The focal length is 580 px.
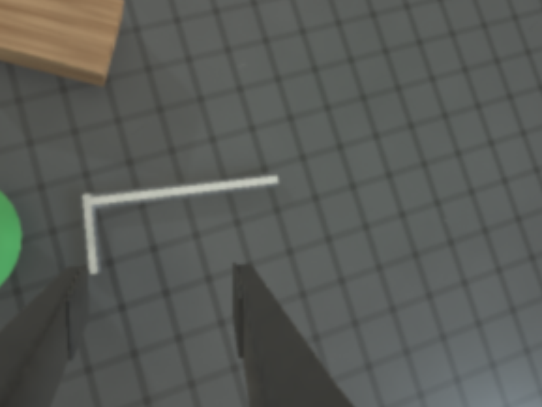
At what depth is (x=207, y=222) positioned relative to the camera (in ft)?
0.703

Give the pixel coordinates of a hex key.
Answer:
(150,195)

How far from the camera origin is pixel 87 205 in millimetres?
197

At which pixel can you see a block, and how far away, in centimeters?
[30, 21], 18.0 centimeters

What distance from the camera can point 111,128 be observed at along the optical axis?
20.5cm

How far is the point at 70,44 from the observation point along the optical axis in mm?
183

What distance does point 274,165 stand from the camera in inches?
8.76

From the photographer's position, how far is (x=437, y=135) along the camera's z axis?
0.243 metres

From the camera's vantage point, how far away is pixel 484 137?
249 millimetres

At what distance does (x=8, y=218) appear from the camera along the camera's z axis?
0.168m
